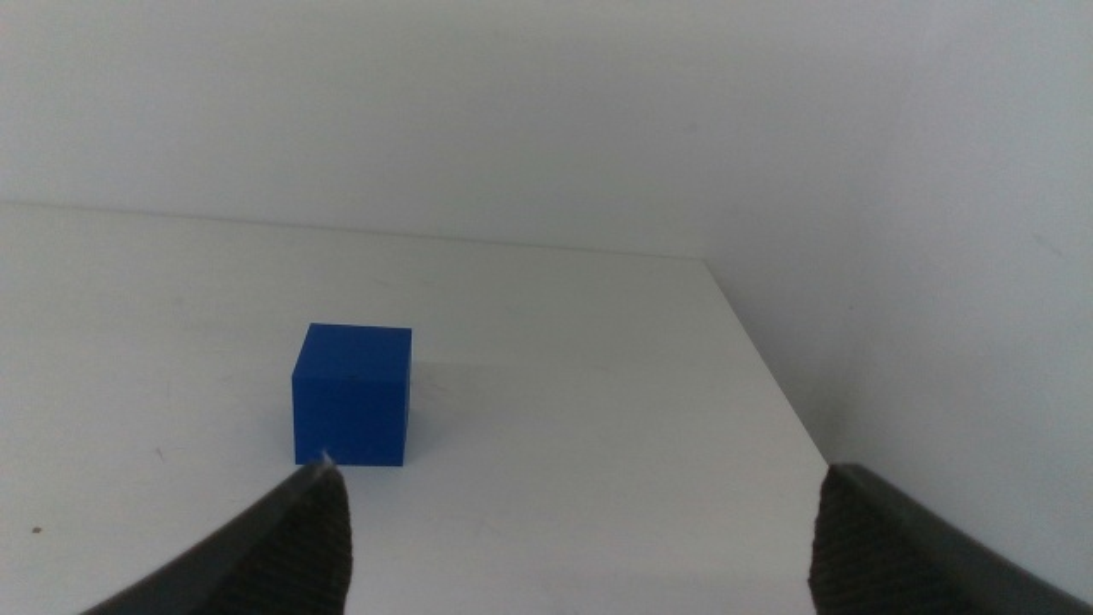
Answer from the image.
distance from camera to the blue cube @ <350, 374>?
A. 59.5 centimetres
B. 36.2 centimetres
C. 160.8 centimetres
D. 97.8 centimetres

B.

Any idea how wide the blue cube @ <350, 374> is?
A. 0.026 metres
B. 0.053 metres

B.

